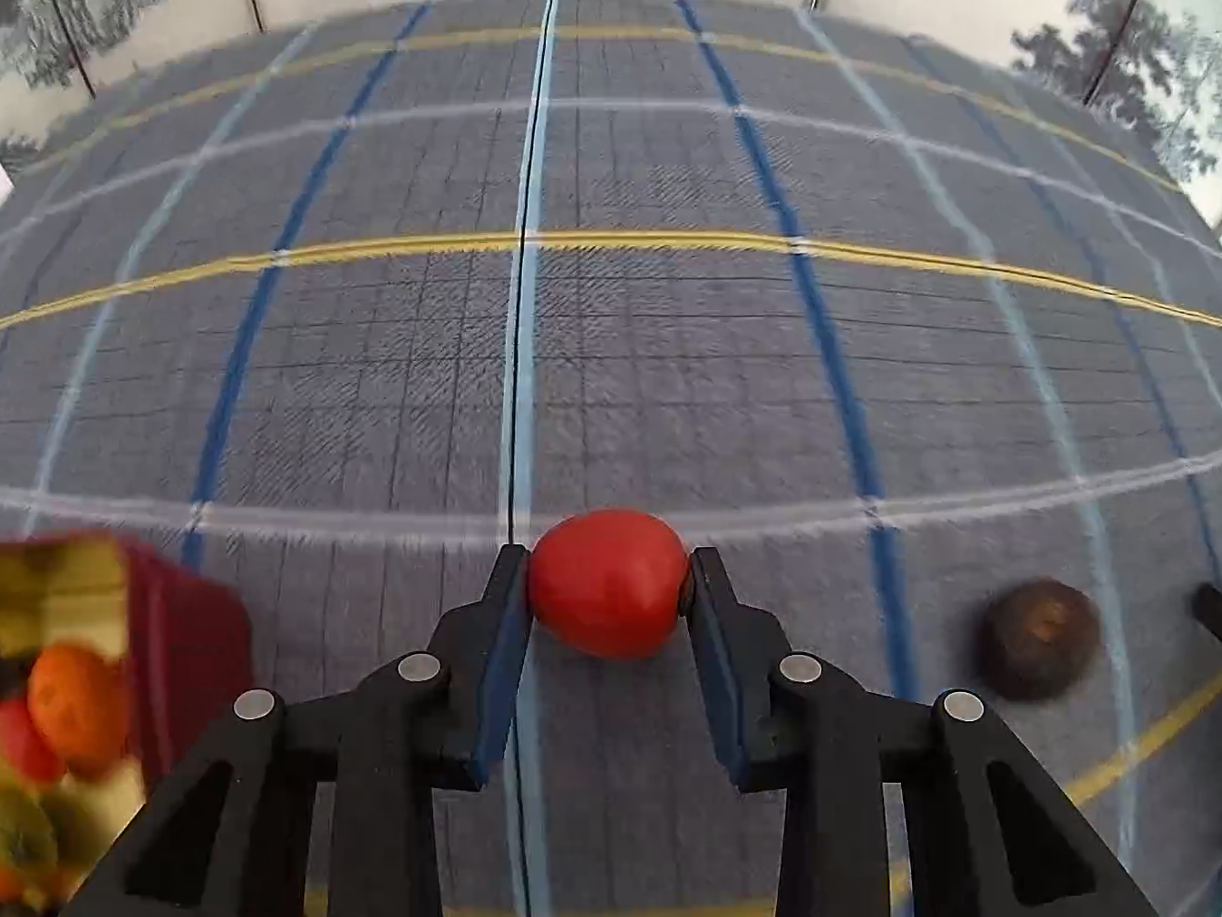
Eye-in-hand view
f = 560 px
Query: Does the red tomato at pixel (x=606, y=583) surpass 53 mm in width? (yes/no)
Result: no
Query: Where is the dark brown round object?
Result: On the checked cloth, right of the gripper
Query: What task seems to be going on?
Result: The gripper seems to be picking up items from the cloth and collecting them in a container.
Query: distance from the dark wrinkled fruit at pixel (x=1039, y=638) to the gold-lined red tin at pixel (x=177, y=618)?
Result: 218 mm
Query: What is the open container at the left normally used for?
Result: It is normally used for holding or storing things.
